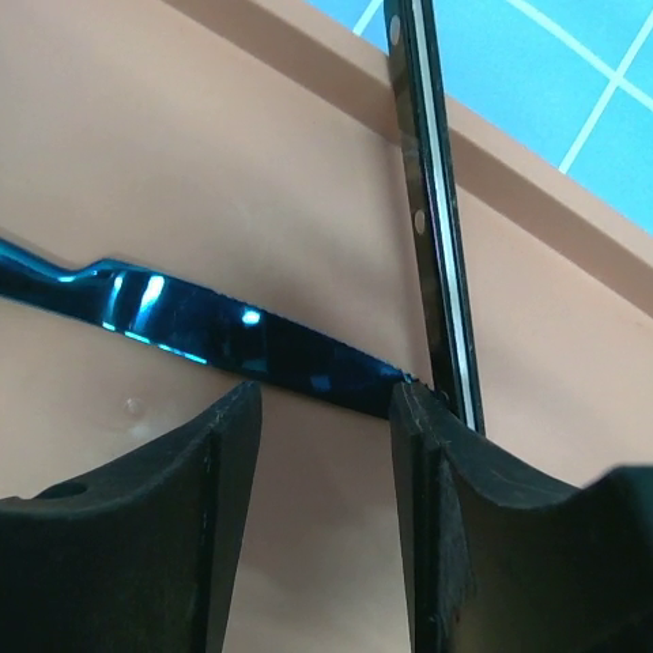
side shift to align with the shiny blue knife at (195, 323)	left 3.6 centimeters
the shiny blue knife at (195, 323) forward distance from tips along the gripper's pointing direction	1.5 centimeters
